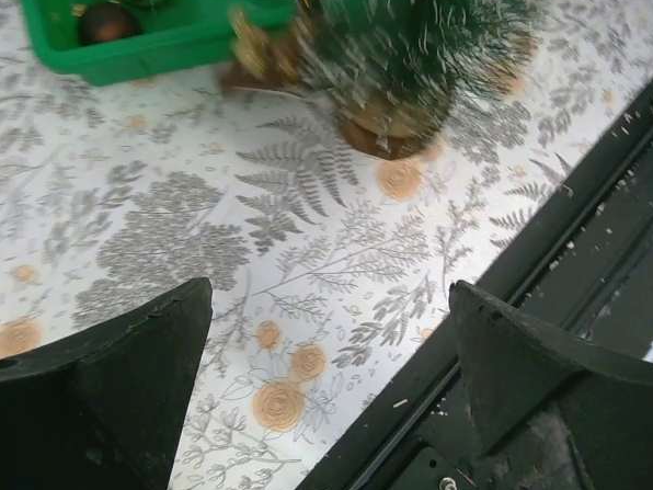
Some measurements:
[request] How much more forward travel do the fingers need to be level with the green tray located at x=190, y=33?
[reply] 0.223 m
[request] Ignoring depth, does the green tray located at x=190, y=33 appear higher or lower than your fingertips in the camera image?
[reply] higher
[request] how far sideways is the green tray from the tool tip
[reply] 0.102 m left
